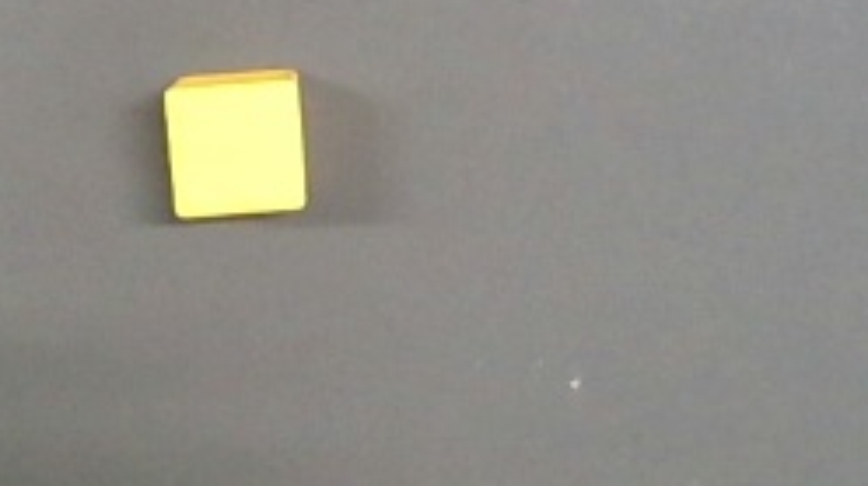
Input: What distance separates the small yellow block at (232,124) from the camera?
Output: 51.1 centimetres
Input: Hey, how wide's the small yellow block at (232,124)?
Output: 5.1 centimetres
